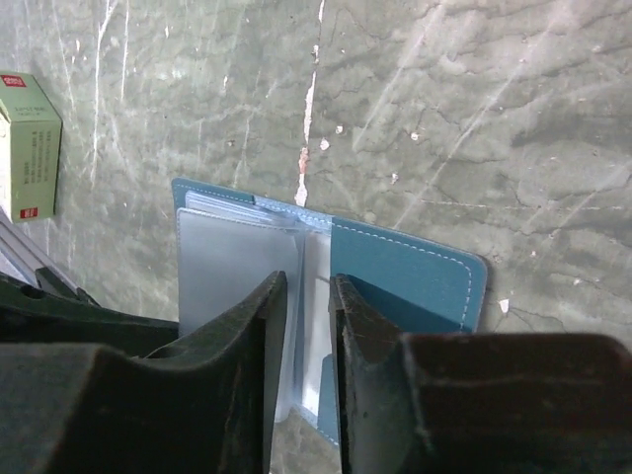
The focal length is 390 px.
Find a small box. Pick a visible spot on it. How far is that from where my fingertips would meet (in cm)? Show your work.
Where the fingertips would meet: at (315, 278), depth ≈ 14.9 cm
Small box: at (30, 118), depth ≈ 27.2 cm
Forward = object depth − fingertip depth = 27.2 − 14.9 = 12.3 cm
Right of the fingertips ≈ -20.5 cm
Down from the fingertips ≈ -9.8 cm
Total distance = √(forward² + right² + down²) = √(12.3² + (-20.5)² + (-9.8)²) = 25.8 cm
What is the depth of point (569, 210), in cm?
10.0
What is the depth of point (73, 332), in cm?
15.8
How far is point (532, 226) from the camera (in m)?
0.106
